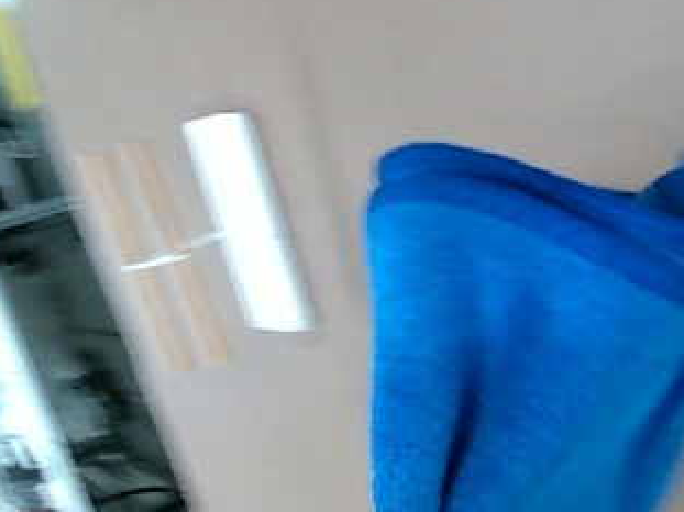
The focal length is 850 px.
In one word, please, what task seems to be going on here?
Folding

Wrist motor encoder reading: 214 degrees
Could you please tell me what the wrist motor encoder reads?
The wrist motor encoder reads 214 degrees.

Which lies at a shorter distance from the camera: the surface at (498, 466) or the surface at (265, 7)?
The surface at (498, 466)

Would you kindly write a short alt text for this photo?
A blurry view of a blue cloth on a beige surface, beside a white oblong object and two light tan strips.

In this picture, how far from the camera is the surface at (460, 482)?
About 5.2 in

need distance the towel at (548, 396) to the surface at (460, 482)
About 0.8 in

Give an estimate of the distance between the surface at (674, 288) and the surface at (544, 161).
About 17.7 in

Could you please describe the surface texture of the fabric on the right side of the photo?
The fabric looks soft and fuzzy, with a short pile.

